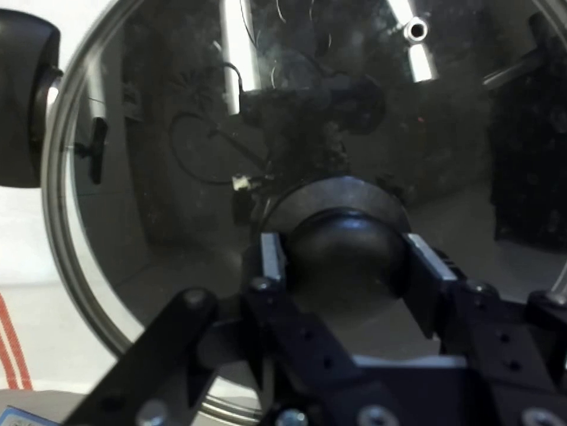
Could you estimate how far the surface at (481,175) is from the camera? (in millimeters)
Around 190 mm.
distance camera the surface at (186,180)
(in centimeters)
It's 18.7 cm away.
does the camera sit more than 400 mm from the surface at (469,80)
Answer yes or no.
no
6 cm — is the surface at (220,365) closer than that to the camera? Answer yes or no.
no
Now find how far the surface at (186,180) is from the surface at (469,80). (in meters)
About 0.123 m.
